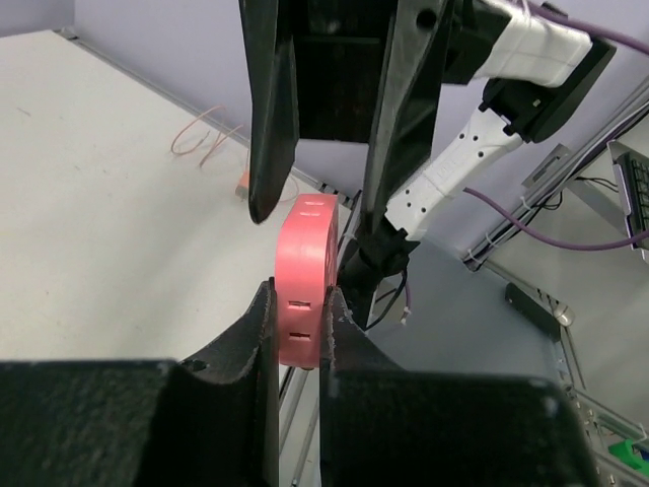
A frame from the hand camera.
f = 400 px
Question: which is nearer, the spot at pixel (568, 358) or the spot at pixel (242, 309)
Answer: the spot at pixel (242, 309)

Question: Find the distance between the spot at pixel (372, 185) and the camera. [cm]
Answer: 13.9 centimeters

Question: Is the spot at pixel (313, 361) further away from the camera than the spot at pixel (183, 281)? Return a boolean.
Answer: false

Question: Which lies at the greater depth: the spot at pixel (280, 92) or the spot at pixel (52, 238)?
Answer: the spot at pixel (52, 238)

Question: Estimate the true distance between the spot at pixel (183, 281) and the spot at pixel (242, 309). [cm]
Answer: 8.8 centimeters

